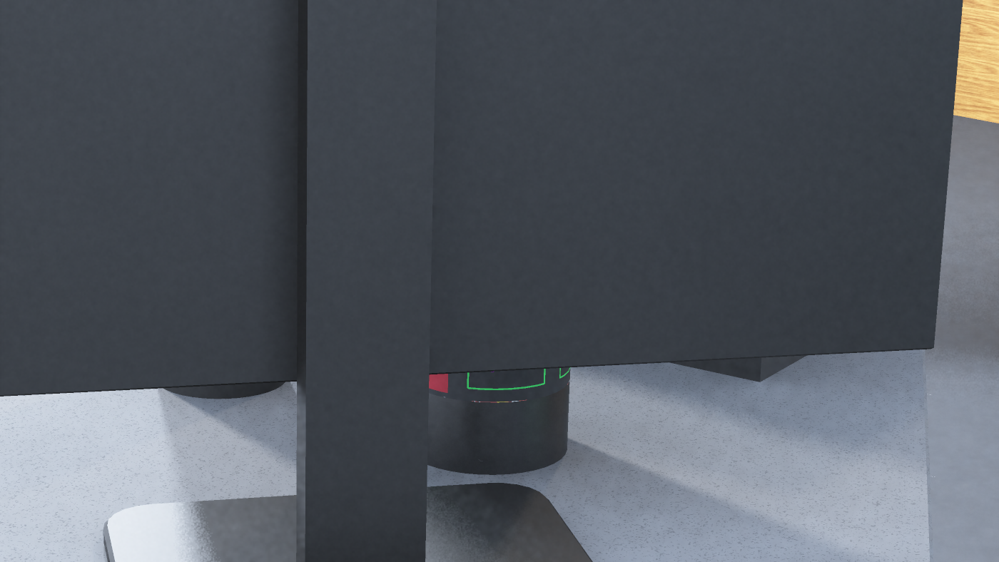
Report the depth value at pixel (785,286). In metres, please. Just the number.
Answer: 1.084
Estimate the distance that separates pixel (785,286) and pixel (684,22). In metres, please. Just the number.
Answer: 0.137
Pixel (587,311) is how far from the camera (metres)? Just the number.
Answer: 1.064
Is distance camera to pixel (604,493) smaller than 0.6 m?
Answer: no
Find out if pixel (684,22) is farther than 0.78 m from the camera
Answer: yes
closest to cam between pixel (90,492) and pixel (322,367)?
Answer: pixel (322,367)
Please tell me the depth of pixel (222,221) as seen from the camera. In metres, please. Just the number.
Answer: 1.011
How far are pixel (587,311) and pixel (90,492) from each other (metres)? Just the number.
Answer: 0.285
